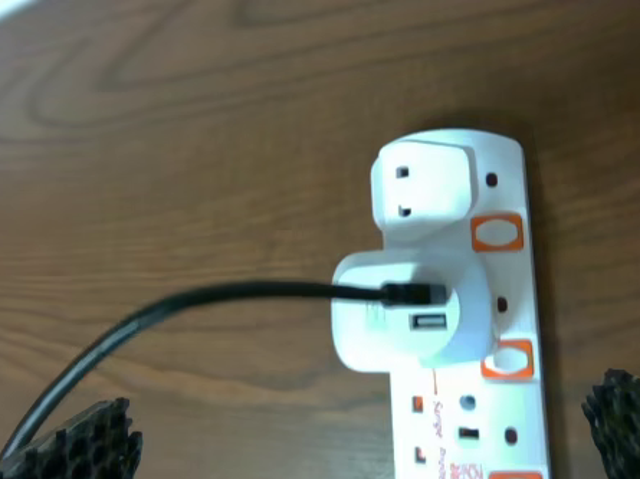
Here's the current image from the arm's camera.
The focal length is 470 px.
**Along the gripper's pointing direction, how far is the fingertip plane from the socket strip located at (471, 446) in meters?**
0.075

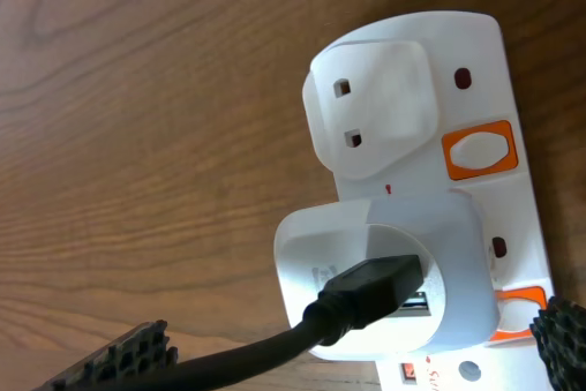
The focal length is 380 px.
**Along the gripper's pointing direction, how far is the fingertip plane from the white adapter located at (413, 119) in meters?**
0.050

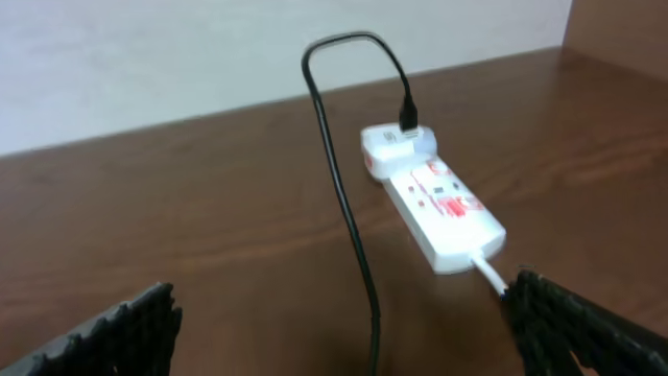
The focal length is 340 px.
**Along the gripper's pointing direction, how far is the fingertip plane from the white adapter located at (457, 231) in meters?**
0.158

